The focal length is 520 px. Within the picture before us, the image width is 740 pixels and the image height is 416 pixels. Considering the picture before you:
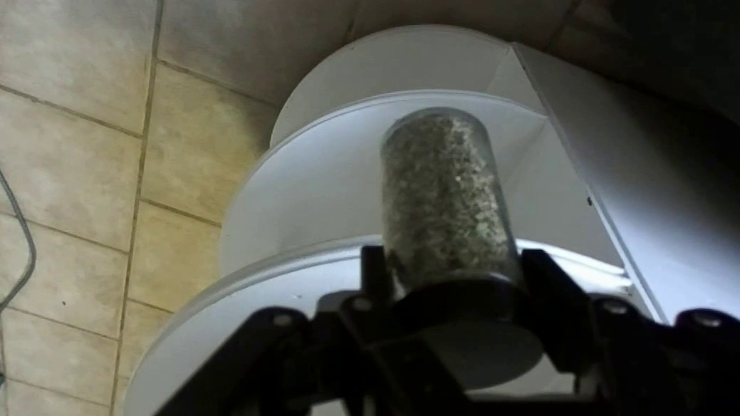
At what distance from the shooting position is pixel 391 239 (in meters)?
0.160

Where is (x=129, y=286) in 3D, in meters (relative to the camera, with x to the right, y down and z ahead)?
(-0.568, 0.185, 1.217)

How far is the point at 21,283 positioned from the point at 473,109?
46.52 inches

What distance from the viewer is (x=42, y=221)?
1120mm

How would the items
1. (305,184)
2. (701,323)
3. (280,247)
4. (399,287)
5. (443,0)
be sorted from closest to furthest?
(701,323) < (399,287) < (305,184) < (280,247) < (443,0)

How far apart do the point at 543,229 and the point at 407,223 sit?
344 mm

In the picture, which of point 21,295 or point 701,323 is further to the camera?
point 21,295

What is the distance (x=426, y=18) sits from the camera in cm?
81.7

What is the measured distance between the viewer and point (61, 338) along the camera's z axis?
1341mm

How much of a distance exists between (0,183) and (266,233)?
0.754 meters

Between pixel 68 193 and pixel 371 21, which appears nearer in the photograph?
pixel 371 21

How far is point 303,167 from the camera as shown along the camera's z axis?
608 mm

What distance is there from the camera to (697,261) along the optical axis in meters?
0.389

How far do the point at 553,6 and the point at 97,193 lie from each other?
3.012 ft

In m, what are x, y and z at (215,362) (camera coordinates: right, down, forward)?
(-0.030, 0.030, 0.101)

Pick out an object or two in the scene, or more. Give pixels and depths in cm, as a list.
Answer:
- spice bottle (446, 199): 15.9 cm

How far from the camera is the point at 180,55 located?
34.62 inches

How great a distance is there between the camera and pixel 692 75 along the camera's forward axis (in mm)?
509
